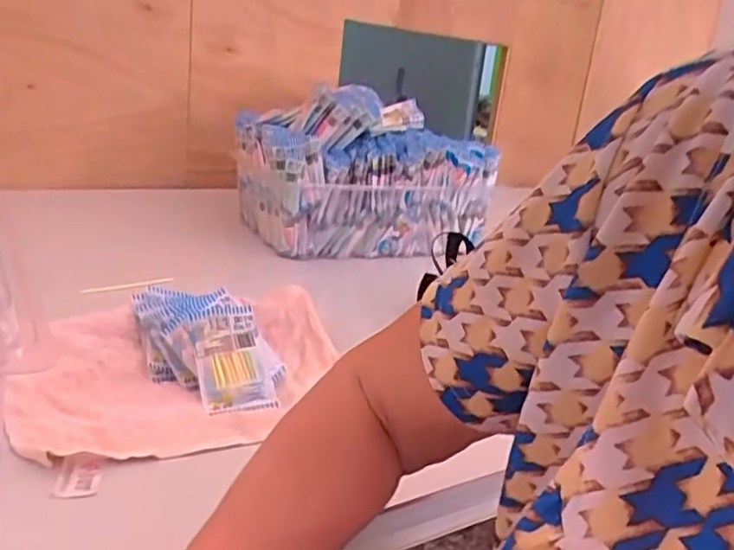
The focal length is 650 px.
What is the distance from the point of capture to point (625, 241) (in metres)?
0.244

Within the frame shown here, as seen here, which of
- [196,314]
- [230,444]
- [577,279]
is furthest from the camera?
[196,314]

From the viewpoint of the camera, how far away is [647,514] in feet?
0.711

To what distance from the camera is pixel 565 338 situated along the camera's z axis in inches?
10.18

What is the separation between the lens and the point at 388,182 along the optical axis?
104.0 cm

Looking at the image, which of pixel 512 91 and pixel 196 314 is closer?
pixel 196 314

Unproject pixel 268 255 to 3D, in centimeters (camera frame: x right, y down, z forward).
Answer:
(-17.4, -3.4, 115.3)

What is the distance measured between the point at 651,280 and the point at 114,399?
0.472m

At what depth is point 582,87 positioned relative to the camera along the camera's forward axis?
6.608 feet

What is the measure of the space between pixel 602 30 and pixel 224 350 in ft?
5.887

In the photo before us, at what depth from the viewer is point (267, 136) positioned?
3.444ft

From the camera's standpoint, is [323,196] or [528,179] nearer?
[323,196]

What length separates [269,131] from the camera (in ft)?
3.475

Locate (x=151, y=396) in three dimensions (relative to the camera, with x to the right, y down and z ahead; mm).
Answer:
(-191, 108, 577)

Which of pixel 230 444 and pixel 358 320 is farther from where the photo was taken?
pixel 358 320

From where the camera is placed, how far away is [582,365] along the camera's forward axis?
25.7 centimetres

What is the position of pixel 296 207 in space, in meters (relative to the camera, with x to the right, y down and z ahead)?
(-0.111, -0.105, 1.020)

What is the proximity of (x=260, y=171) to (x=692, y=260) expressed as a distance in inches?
37.90

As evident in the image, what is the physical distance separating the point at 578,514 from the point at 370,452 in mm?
138

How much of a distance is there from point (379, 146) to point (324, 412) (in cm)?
74.8

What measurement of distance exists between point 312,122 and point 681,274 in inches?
34.67

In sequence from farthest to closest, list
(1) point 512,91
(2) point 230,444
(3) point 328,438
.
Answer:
(1) point 512,91, (2) point 230,444, (3) point 328,438

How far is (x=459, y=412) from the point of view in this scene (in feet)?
1.050
